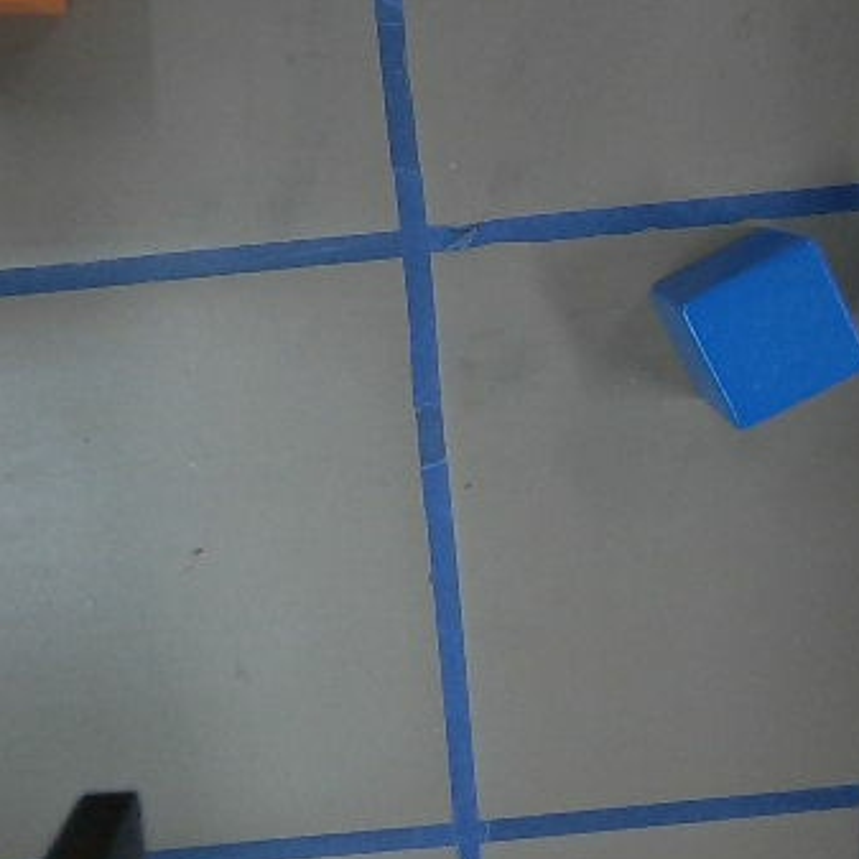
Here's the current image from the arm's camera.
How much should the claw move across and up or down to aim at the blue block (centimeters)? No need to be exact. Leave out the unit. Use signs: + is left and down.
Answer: -10, -6
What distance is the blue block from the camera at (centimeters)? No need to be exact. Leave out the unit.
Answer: 39
